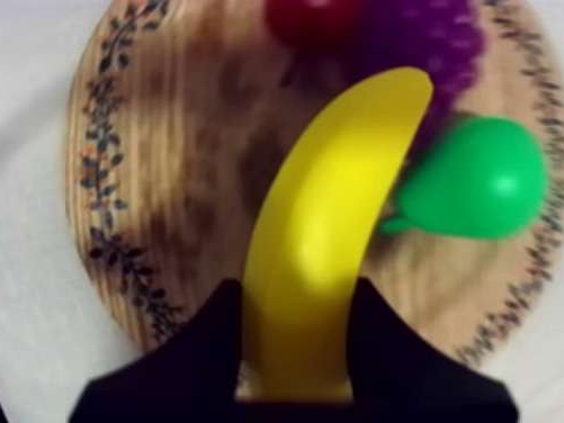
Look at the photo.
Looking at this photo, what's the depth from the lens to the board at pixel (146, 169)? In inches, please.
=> About 8.3 inches from the camera.
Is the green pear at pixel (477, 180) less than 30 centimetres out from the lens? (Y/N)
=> Y
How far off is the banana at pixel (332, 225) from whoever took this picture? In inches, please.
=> 4.5 inches or so.
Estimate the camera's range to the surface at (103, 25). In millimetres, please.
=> That's 196 millimetres.
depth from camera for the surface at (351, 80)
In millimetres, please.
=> It's roughly 215 millimetres from the lens.
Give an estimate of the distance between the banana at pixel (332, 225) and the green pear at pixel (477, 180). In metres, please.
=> Roughly 0.104 metres.
